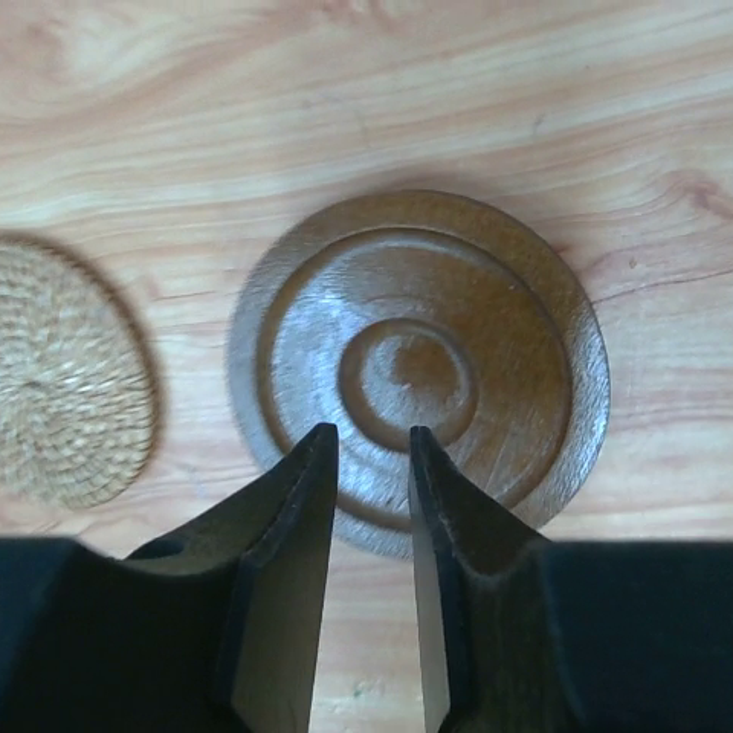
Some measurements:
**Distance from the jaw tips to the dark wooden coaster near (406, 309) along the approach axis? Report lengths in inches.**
1.3

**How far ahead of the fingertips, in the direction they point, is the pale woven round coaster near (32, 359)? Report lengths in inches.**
2.0

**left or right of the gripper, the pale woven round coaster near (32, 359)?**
left

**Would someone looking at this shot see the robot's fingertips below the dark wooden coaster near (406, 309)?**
yes

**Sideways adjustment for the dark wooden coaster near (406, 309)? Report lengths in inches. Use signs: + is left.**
-0.4

